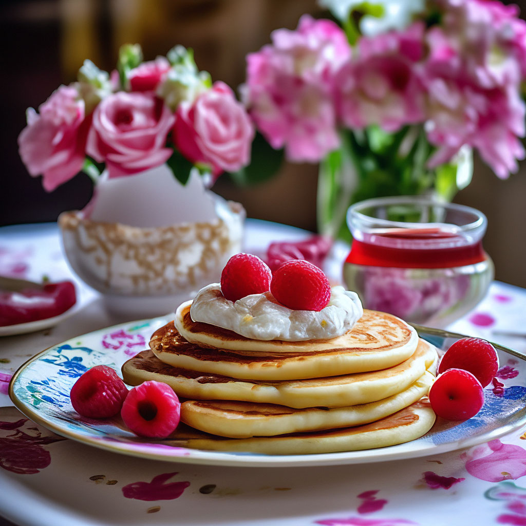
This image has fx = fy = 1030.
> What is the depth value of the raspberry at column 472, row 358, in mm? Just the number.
437
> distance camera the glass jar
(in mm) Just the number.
530
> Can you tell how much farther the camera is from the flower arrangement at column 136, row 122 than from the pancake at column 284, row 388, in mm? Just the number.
157
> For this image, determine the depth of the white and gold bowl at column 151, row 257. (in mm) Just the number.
564
